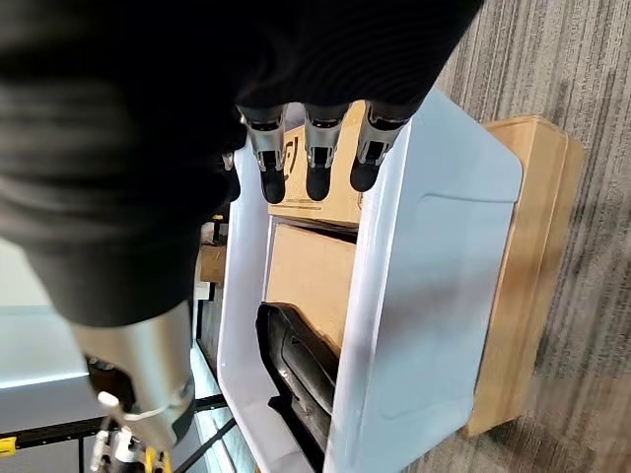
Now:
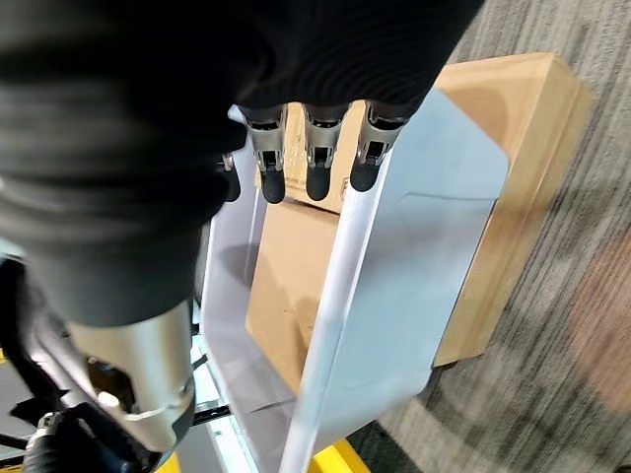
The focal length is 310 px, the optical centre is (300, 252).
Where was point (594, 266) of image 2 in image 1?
[621, 312]
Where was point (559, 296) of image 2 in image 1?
[591, 346]
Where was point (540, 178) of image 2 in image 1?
[547, 228]
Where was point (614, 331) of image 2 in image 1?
out of view
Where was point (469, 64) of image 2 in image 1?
hidden
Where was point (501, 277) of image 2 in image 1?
[526, 330]
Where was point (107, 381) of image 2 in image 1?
on the gripper
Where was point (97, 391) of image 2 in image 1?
on the gripper
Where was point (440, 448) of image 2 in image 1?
out of view
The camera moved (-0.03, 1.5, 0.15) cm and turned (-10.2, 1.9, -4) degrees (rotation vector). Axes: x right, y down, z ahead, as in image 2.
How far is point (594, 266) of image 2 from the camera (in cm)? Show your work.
Same point in image 1: (621, 312)
Lens distortion: small
With the camera's turn undone = (621, 312) rotated by (10.2, -1.9, 4) degrees = (591, 276)
Shift in y = 276 - 266 = 10 px
Pixels from centre = 276 - 252 = 24 px
Depth = (focal length * move down - pixels from centre * move ahead) / shift = (310 * 1.5 - 24 * 0.15) / 10 = (465 - 3.6) / 10 = 461.4 / 10 = 46.1 cm
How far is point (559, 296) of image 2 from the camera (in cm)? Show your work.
Same point in image 1: (591, 346)
Lens distortion: small
With the camera's turn undone = (591, 346) rotated by (10.2, -1.9, 4) degrees = (556, 305)
Shift in y = 305 - 296 = 9 px, too small to triangulate
Estimated depth: about 49.0 cm
